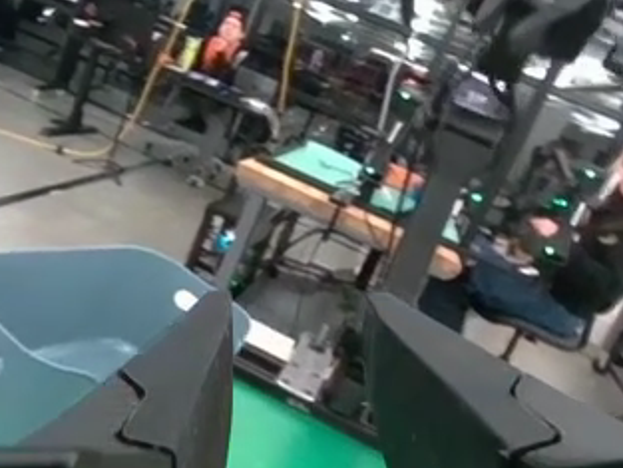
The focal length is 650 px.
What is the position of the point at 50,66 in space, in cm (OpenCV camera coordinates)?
(-214.7, -137.5, 504.9)

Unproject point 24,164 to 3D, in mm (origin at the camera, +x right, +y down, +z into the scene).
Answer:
(-1658, -401, 3551)

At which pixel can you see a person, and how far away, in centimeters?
(602, 234), 214.0 centimeters

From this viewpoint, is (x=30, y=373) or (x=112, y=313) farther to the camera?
(x=112, y=313)

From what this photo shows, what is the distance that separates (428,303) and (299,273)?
2.710 feet

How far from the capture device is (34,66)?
5.060m

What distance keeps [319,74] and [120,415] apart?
4652 mm

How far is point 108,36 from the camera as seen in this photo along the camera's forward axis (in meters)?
3.872

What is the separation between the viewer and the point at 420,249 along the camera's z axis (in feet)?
2.531

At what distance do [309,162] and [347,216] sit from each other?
1.755 ft

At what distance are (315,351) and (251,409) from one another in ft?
0.595

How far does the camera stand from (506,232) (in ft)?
8.950

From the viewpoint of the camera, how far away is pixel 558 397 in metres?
0.074

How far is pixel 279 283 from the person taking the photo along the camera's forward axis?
2.963 meters

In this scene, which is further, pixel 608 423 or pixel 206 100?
pixel 206 100

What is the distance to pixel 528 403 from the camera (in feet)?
0.233

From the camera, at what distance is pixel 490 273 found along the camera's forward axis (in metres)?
2.287

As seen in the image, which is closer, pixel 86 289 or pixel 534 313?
pixel 86 289
